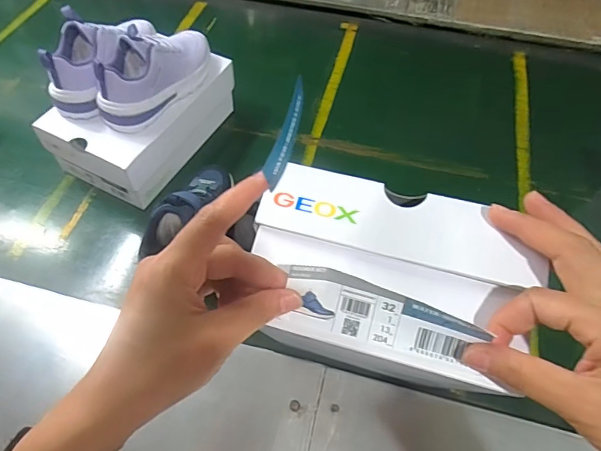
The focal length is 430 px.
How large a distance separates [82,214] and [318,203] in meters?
0.480

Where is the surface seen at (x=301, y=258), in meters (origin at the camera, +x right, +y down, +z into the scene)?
(0.001, 0.022, 0.290)

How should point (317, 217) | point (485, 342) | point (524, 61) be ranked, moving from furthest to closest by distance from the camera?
1. point (524, 61)
2. point (317, 217)
3. point (485, 342)

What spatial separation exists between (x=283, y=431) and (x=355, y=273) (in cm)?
26.3

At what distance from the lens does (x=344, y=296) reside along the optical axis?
272 mm

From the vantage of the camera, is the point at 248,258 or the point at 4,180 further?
the point at 4,180

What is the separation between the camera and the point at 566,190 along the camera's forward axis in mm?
717

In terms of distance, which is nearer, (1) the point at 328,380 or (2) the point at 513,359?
(2) the point at 513,359

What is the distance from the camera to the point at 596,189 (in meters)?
0.723

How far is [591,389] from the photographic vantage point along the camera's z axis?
0.705ft

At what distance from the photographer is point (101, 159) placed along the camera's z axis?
57.8cm

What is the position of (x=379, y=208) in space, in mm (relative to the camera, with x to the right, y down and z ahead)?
(52, -11, 292)

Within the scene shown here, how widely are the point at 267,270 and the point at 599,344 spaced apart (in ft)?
0.581

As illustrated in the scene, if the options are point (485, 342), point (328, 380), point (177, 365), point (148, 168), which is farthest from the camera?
point (148, 168)

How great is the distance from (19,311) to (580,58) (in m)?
1.092

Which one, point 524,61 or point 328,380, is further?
point 524,61

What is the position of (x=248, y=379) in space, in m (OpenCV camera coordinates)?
(-0.060, 0.174, 0.485)

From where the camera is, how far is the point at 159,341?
220mm

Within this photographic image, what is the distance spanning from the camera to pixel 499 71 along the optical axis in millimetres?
871

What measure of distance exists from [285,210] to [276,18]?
3.164ft

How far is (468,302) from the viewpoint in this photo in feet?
0.907

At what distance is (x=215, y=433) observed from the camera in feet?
1.480

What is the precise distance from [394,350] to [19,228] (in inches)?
23.08
